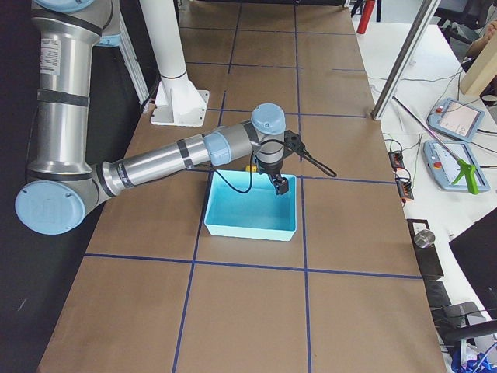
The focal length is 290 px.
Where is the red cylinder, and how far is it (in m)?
(366, 11), 1.998 m
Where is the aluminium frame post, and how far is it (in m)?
(424, 15), 1.030 m
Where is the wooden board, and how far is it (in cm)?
(477, 78), 164.6 cm
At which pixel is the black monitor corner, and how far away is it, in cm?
(474, 250), 90.7 cm
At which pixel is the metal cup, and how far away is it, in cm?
(424, 238), 108.3 cm
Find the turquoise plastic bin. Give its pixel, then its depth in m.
(259, 213), 1.129 m
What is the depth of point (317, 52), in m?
1.79
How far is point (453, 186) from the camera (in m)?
1.30
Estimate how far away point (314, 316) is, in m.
0.92
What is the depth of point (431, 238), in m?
1.09
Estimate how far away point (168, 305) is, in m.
0.94
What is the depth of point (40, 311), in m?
0.98
